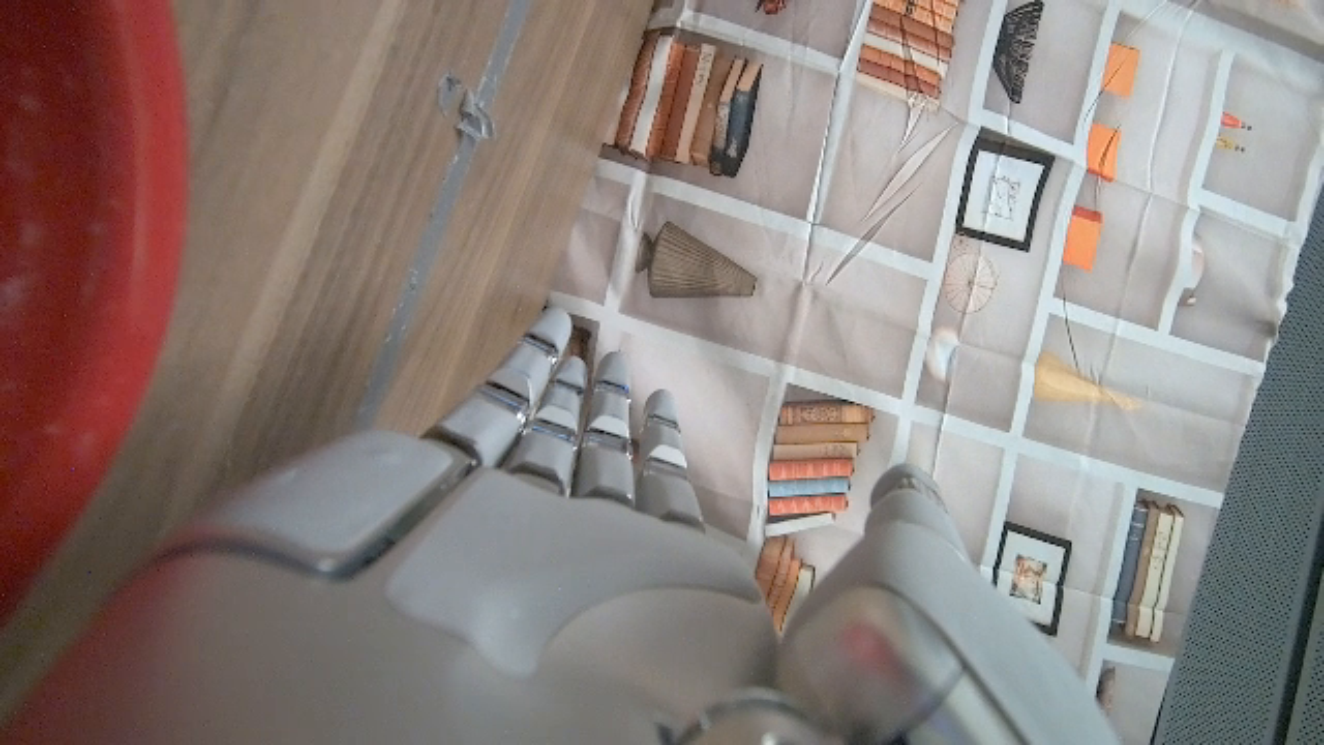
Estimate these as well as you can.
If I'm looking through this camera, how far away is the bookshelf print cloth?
0.546 meters
